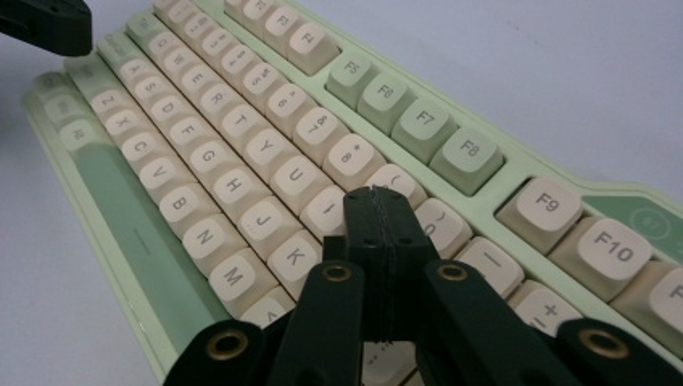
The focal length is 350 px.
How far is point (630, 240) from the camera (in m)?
0.09
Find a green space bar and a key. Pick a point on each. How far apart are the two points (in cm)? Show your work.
Green space bar: pixel (186, 304), depth ~ 11.2 cm
Key: pixel (603, 253), depth ~ 9.3 cm
Difference in the image plane ~ 12.2 cm
Depth difference = 11.2 - 9.3 = 1.9 cm
Distance = sqrt(difference in the image plane**2 + depth difference**2) = sqrt(12.2**2 + 1.9**2) = 12.3 cm
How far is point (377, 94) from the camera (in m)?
0.13
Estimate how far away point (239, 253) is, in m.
0.12
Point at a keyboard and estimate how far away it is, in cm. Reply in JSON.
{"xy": [231, 114], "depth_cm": 14.6}
